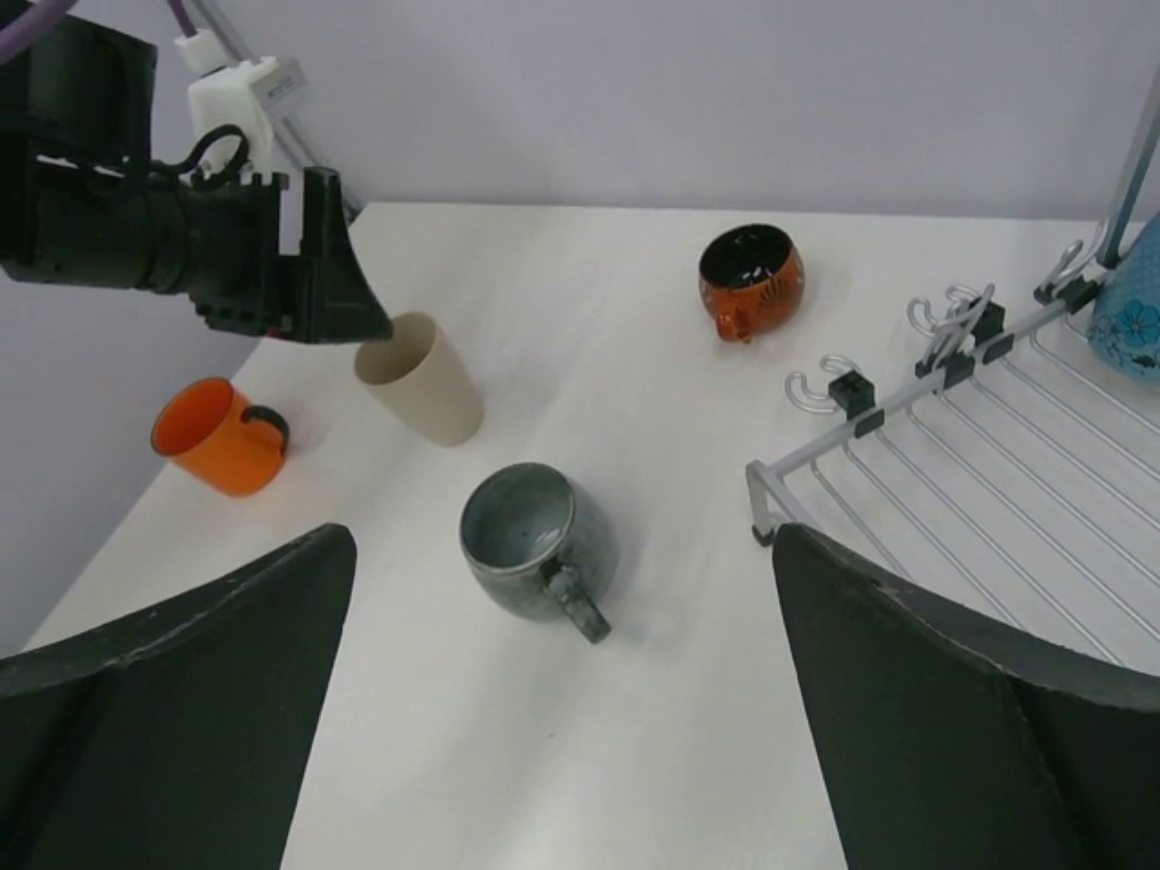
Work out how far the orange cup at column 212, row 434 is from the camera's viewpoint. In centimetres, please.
~61.9 cm
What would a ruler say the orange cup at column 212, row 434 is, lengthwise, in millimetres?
~118 mm
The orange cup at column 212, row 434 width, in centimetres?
~8.3 cm
